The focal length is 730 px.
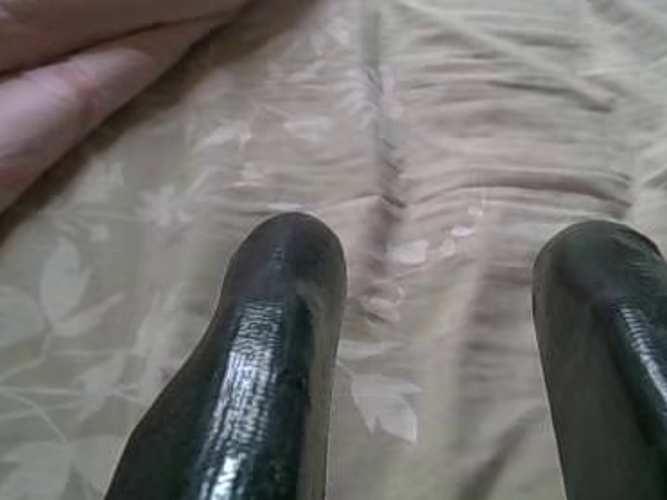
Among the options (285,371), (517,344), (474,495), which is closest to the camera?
(285,371)

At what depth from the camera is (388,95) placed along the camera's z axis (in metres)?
0.484

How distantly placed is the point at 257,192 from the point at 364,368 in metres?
0.131

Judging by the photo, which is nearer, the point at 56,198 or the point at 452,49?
the point at 56,198

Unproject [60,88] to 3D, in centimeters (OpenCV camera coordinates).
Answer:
(-16.4, -9.7, 44.3)

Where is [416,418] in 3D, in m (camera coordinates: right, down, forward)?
(0.041, 0.082, 0.356)

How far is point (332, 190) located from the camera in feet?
1.438

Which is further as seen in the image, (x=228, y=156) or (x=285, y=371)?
(x=228, y=156)

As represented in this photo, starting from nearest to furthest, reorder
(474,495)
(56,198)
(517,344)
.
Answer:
(474,495) → (517,344) → (56,198)

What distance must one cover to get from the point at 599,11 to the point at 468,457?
36.7 cm

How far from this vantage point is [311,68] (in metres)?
0.498

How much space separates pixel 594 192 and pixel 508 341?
0.124 m

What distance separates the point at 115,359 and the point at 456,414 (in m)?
0.173

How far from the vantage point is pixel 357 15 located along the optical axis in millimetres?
530

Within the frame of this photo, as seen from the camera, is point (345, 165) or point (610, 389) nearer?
point (610, 389)

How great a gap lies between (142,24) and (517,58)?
25.7 centimetres

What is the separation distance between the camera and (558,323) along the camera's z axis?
9.0 cm

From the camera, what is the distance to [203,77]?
1.613ft

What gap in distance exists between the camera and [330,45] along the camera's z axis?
51.0 cm

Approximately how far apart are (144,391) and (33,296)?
0.087 meters

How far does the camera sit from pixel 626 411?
0.066 m

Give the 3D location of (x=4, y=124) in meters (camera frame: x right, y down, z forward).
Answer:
(-0.188, -0.072, 0.424)

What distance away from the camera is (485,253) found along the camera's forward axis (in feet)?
1.348
